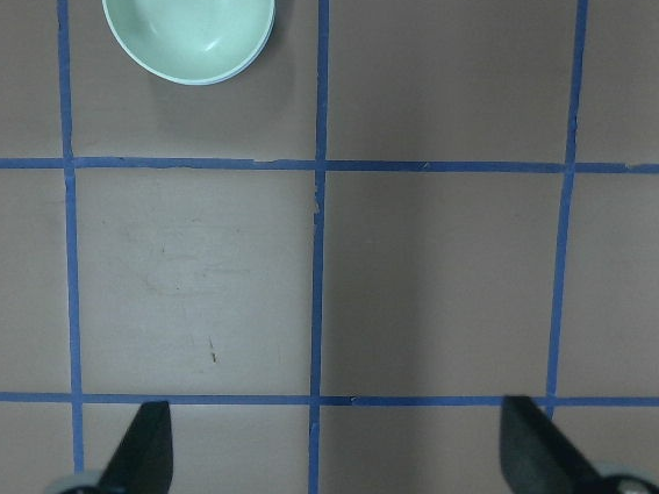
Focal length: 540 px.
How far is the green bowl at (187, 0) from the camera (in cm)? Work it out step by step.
Real size ≈ 13.9 cm
Edges: (105, 10), (273, 10)
Size in pixels = 273 - 105 = 168 px
Depth = focal length * real size / size in pixels = 540 * 13.9 / 168 = 44.7 cm
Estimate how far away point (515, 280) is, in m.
0.535
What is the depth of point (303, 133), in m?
0.515
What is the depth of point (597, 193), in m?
0.524
